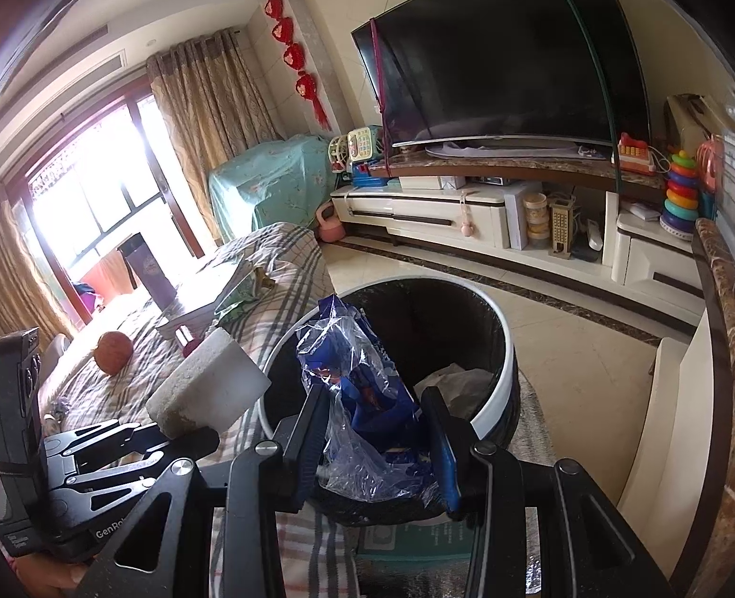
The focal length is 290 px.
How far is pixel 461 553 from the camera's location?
234 mm

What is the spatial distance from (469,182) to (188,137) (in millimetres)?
2259

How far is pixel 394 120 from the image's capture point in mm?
1312

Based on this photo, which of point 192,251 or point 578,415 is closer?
point 578,415

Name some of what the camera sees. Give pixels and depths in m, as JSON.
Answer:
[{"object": "bin", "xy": [502, 400], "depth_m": 0.152}, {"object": "foam block", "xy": [210, 386], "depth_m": 0.155}]

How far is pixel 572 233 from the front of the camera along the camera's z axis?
33.13 inches

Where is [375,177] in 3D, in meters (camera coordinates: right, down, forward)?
(0.039, -0.661, 1.501)

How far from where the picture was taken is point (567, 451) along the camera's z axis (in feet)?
1.572

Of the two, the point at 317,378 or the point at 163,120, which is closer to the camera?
the point at 317,378

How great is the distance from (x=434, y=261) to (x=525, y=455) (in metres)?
1.051

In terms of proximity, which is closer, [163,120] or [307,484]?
[307,484]

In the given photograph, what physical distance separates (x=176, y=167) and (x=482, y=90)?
2397mm

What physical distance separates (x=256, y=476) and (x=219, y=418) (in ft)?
0.415

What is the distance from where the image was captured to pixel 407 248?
4.918ft

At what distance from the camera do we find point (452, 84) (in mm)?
947

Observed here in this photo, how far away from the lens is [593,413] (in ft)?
1.697

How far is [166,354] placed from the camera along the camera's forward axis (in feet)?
1.297

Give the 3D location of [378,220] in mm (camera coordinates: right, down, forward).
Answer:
(58, -422, 1540)
